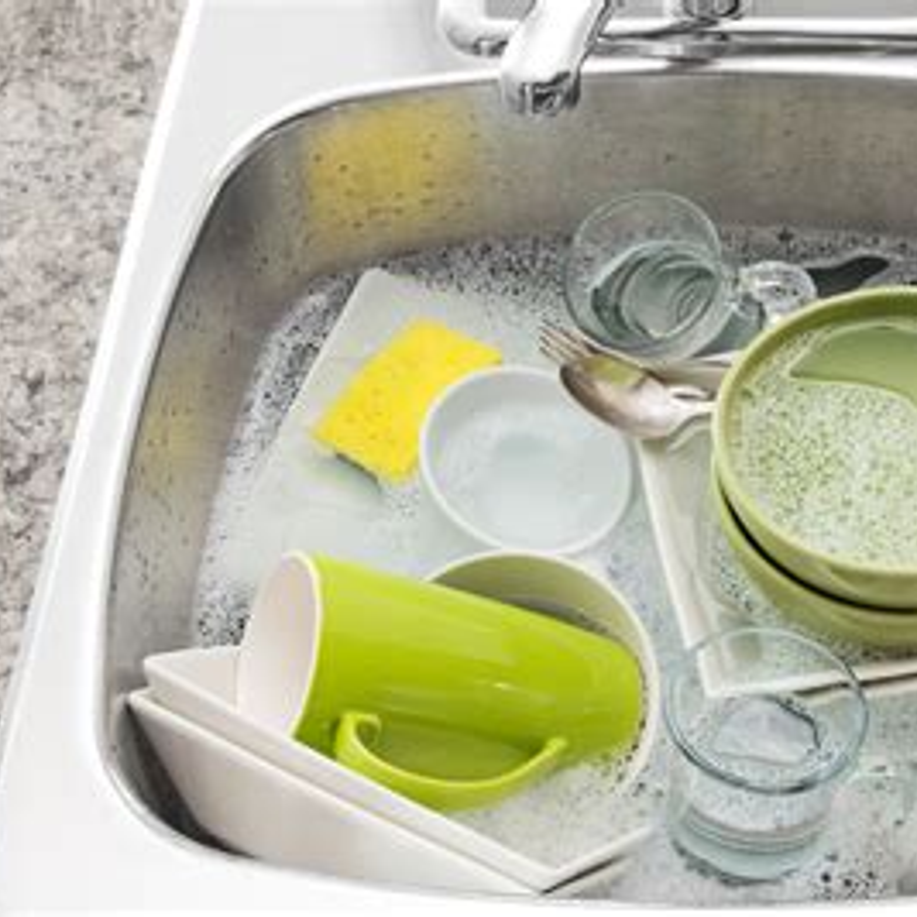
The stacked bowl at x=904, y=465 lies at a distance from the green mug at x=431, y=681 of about 0.7 ft.
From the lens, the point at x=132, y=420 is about 4.2 ft away.
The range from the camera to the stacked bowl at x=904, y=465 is 4.2 ft.
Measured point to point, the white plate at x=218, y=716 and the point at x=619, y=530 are 0.7 ft apart.
